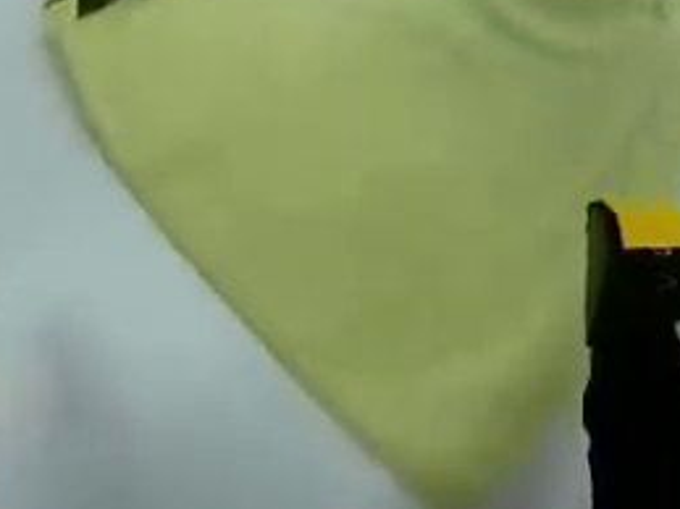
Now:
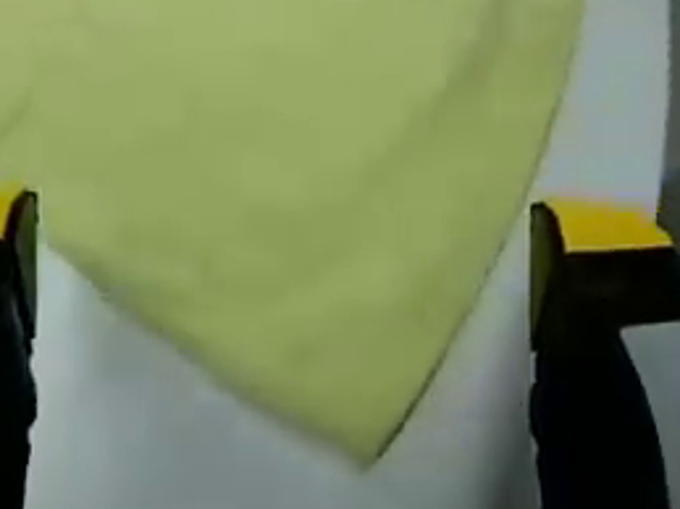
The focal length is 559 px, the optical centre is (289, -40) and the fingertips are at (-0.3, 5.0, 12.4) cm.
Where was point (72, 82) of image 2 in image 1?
[255, 143]
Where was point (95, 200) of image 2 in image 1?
[253, 253]
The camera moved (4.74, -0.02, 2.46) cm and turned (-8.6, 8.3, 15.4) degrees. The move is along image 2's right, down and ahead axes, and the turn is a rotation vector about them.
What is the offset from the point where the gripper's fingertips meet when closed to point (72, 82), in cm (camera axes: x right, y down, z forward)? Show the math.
In image 1: (255, 143)
Lens distortion: too large to triangulate
Estimated depth ≈ 17.5 cm
Right of the camera ≈ -7.3 cm
Down from the camera ≈ 4.1 cm
From the fingertips = (right, down, depth) − fingertips = (-7.3, 4.1, 17.5) − (-0.3, 5.0, 12.4) = (-7.0, -0.9, 5.1) cm
If I closed now, would that point be between the fingertips? no
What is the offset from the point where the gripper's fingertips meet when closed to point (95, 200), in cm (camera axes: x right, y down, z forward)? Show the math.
In image 1: (253, 253)
Lens distortion: too large to triangulate
Estimated depth ≈ 14.5 cm
Right of the camera ≈ -5.6 cm
Down from the camera ≈ 7.0 cm
From the fingertips = (right, down, depth) − fingertips = (-5.6, 7.0, 14.5) − (-0.3, 5.0, 12.4) = (-5.3, 2.0, 2.1) cm
If I closed now, would that point be between the fingertips? no
